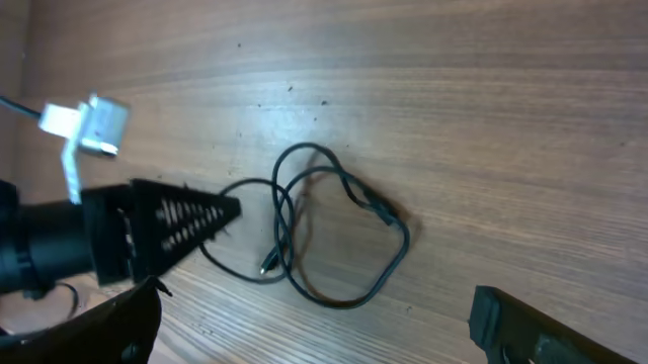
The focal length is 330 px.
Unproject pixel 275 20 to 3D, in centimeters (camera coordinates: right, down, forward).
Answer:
(-5.6, -20.1, 40.8)

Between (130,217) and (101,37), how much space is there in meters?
0.540

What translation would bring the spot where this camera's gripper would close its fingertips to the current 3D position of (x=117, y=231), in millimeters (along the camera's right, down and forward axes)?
(-131, -3, 116)

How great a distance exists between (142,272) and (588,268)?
1.097 ft

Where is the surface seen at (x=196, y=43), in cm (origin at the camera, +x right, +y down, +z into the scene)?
(-17.8, -19.8, 47.0)

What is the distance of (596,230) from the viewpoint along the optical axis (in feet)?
0.853

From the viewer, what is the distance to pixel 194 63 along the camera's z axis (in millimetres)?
471

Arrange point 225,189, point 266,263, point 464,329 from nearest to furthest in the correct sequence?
point 464,329 < point 266,263 < point 225,189

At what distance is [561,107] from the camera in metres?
0.273

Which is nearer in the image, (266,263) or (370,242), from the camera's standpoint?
(370,242)

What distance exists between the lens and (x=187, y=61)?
1.566 feet

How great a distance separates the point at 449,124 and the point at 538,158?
8.0 cm

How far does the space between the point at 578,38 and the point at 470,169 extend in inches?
5.31

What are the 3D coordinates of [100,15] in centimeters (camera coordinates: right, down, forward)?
(-39.5, -29.8, 58.4)

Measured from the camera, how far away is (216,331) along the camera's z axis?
0.438 meters

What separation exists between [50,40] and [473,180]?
830 millimetres

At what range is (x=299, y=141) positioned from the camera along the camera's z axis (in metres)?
0.388

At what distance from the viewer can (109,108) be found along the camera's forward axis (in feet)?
0.782

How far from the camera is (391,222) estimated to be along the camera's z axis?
335 mm

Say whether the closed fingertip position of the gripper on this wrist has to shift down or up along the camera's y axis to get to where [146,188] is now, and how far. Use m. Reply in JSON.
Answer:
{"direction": "up", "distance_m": 0.030}

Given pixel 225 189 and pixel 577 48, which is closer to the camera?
pixel 577 48

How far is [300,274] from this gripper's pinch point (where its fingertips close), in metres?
0.298

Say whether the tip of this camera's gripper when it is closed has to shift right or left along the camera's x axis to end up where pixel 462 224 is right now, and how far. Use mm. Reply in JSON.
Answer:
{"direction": "right", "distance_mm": 132}

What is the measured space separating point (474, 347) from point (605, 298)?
11.1cm

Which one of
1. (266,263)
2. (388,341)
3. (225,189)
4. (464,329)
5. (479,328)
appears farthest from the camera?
(225,189)

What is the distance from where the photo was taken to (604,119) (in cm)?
26.0

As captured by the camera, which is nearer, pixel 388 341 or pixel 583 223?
pixel 583 223
